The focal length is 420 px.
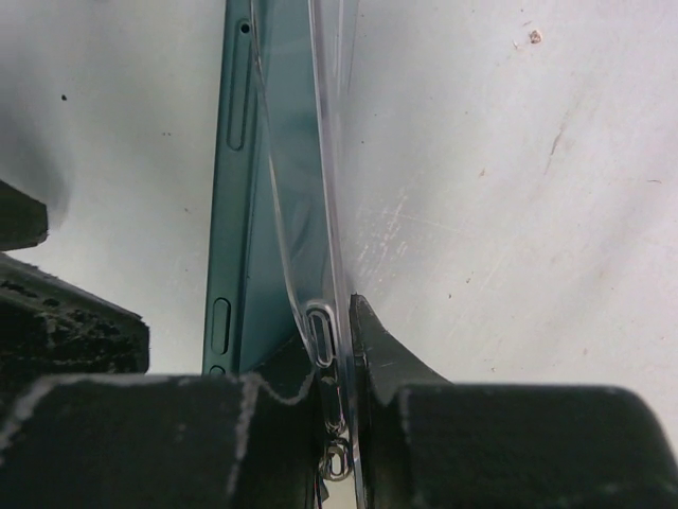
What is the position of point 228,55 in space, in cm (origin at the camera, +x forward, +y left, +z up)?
(12.4, 3.5, 6.1)

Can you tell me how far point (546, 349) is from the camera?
0.173m

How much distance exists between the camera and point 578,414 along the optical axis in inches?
1.29

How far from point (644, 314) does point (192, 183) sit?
0.188 metres

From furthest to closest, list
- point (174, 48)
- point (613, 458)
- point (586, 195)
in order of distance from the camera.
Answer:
point (586, 195) > point (174, 48) > point (613, 458)

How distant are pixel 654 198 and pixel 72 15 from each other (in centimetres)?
20.8

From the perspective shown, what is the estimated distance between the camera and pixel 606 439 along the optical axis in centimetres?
3.2

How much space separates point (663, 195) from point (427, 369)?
13.9cm

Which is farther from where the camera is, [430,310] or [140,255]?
[430,310]

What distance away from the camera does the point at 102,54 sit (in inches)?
4.79

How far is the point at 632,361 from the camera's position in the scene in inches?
7.12

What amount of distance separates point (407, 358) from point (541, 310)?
102 mm

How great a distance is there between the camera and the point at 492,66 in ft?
0.449

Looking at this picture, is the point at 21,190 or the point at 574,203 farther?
the point at 574,203

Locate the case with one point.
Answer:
[324,159]

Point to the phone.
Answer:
[238, 211]

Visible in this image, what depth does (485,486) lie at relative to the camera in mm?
30

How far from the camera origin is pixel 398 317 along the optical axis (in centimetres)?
16.0

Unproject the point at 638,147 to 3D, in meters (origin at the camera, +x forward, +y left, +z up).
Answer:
(0.152, -0.109, 0.041)
